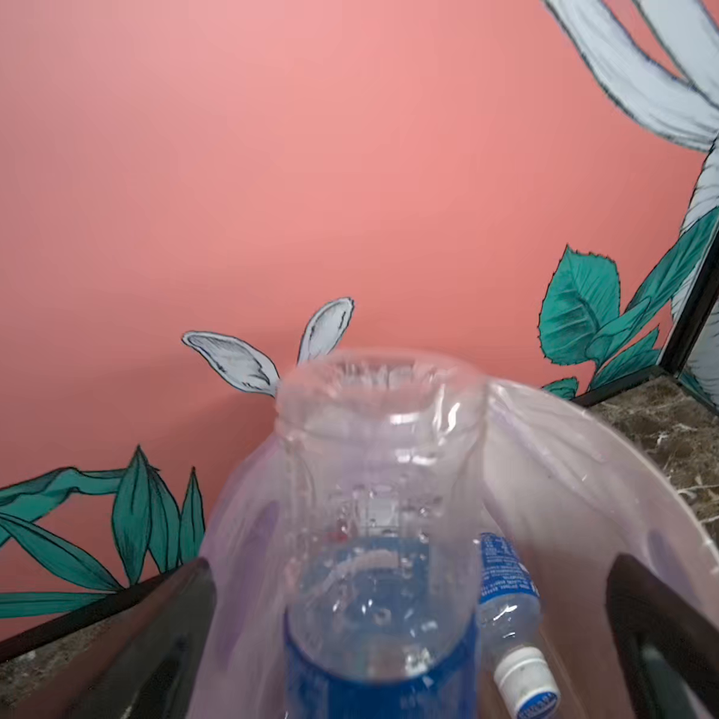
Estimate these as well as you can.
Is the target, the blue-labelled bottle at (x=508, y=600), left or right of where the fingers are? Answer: Right
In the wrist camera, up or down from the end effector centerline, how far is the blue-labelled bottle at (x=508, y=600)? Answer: Down 155 millimeters
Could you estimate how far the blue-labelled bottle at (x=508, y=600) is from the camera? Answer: ~249 millimeters
